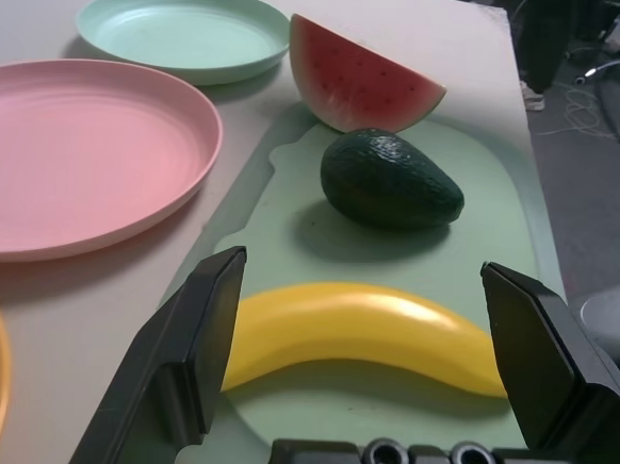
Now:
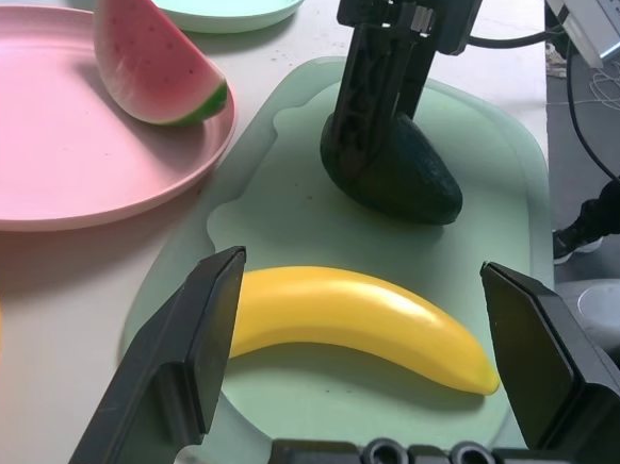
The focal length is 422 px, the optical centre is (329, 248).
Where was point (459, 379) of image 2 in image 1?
[482, 382]
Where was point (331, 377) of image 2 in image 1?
[351, 393]
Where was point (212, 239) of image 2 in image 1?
hidden
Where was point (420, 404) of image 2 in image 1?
[445, 414]
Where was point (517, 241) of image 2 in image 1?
[519, 248]
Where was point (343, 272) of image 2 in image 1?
[353, 285]
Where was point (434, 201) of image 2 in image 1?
[433, 214]
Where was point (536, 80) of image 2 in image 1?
[514, 102]
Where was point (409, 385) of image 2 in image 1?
[432, 395]
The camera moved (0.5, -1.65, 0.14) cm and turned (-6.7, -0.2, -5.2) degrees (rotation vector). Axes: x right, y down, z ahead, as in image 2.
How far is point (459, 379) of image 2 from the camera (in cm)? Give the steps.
Same point in image 1: (482, 382)
Lens distortion: small
Corrected for the turn = (482, 382) rotated by (6.7, 0.2, 5.2) degrees = (469, 342)
Parallax in y = 342 - 379 = -37 px
Pixels from centre = 342 - 248 = 94 px
Depth = (focal length * move down - pixels from centre * move ahead) / parallax = (422 * (-1.65) - 94 * 0.14) / (-37) = (-696.3 - 13.16) / (-37) = -709.46 / (-37) = 19.2 cm
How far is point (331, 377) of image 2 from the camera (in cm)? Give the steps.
Same point in image 1: (351, 393)
Lens distortion: small
Corrected for the turn = (351, 393) rotated by (6.7, 0.2, 5.2) degrees = (341, 341)
Parallax in y = 341 - 377 = -36 px
Pixels from centre = 341 - 248 = 93 px
Depth = (focal length * move down - pixels from centre * move ahead) / parallax = (422 * (-1.65) - 93 * 0.14) / (-36) = (-696.3 - 13.02) / (-36) = -709.32 / (-36) = 19.7 cm
